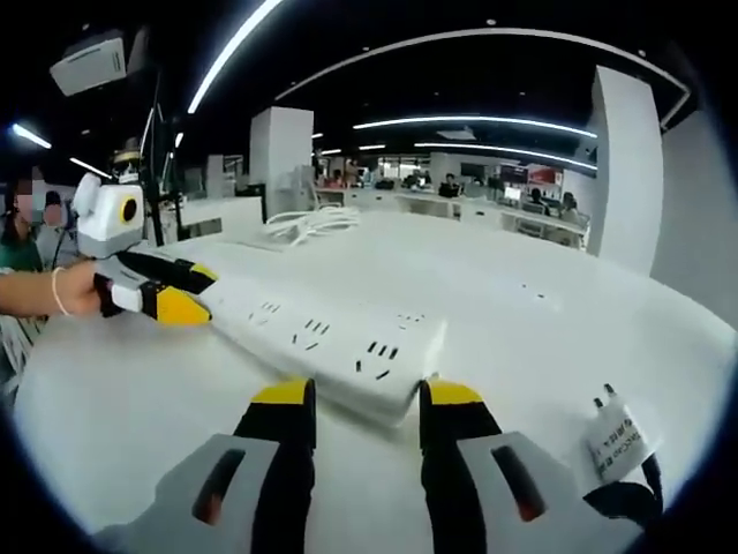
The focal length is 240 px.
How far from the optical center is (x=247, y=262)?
1.153 ft

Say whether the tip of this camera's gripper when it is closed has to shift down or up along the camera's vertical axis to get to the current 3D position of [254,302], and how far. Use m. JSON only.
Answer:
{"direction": "up", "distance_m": 0.034}

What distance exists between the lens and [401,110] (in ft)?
12.86

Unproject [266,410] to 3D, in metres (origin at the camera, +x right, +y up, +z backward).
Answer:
(-0.038, -0.050, -0.077)

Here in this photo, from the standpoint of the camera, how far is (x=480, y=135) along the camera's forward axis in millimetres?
3947

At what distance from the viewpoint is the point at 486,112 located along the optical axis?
10.671ft

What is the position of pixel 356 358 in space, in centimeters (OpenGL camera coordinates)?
(-0.5, -4.4, -12.7)

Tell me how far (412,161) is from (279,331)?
16.514 ft

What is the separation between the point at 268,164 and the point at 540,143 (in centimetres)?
531.4

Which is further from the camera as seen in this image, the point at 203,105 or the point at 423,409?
the point at 203,105

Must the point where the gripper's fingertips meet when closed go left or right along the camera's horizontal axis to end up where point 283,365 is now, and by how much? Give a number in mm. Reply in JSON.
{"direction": "left", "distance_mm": 64}

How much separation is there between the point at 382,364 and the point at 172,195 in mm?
1760

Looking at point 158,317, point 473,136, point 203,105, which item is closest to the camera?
point 158,317

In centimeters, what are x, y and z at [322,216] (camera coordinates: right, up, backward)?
(-10.5, 14.3, -55.6)

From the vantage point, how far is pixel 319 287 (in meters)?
0.27

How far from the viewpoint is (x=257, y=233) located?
0.53 metres

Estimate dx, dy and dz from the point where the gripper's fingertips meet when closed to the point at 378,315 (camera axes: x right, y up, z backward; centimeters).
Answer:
(-0.3, 3.0, -3.2)

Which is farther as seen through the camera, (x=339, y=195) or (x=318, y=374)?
(x=339, y=195)

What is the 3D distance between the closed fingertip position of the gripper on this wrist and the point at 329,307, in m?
0.07

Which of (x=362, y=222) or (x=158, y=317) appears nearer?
(x=158, y=317)

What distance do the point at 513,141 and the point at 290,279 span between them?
17.255ft

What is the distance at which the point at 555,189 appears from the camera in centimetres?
343.8

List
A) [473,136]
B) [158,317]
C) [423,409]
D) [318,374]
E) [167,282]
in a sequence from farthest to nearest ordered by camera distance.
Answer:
[473,136] > [167,282] > [158,317] > [318,374] > [423,409]

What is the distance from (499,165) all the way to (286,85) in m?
4.24

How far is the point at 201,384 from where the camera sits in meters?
0.12

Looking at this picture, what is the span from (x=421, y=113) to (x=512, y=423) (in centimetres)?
499.0

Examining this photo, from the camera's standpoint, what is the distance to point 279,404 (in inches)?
3.23
